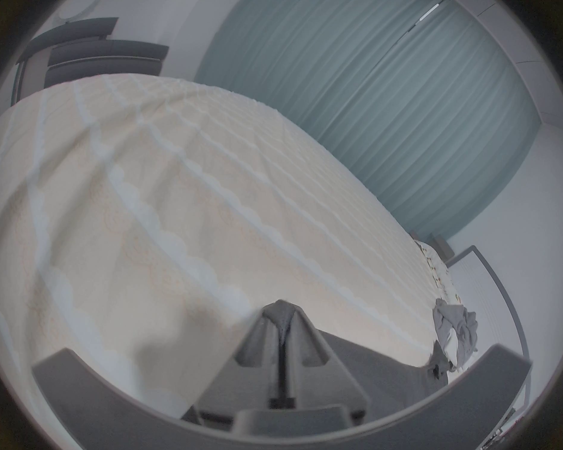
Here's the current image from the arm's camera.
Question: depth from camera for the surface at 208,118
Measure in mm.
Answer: 252 millimetres.

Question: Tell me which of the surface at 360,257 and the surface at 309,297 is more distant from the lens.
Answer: The surface at 360,257.

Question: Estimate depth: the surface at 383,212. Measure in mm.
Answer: 752 millimetres.

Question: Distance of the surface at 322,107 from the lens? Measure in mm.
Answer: 1096 millimetres.

